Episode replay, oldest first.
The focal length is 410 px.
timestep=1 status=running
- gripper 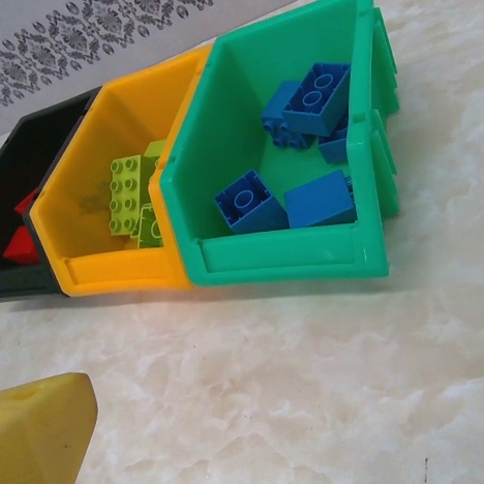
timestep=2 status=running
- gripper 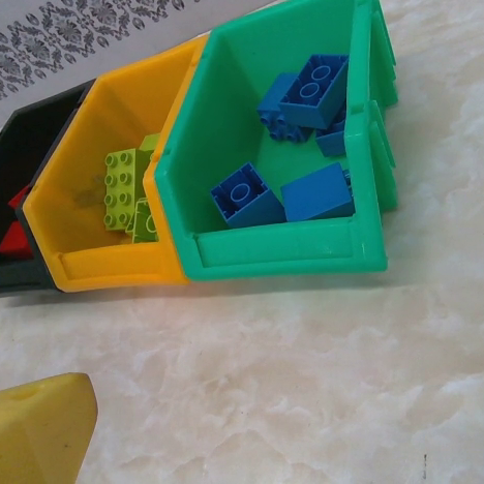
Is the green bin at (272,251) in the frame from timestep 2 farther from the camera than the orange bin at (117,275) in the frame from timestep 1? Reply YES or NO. NO.
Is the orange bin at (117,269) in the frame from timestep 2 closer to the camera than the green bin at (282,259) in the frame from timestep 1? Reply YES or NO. NO.
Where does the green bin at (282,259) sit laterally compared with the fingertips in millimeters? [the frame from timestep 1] Left by 6 mm.
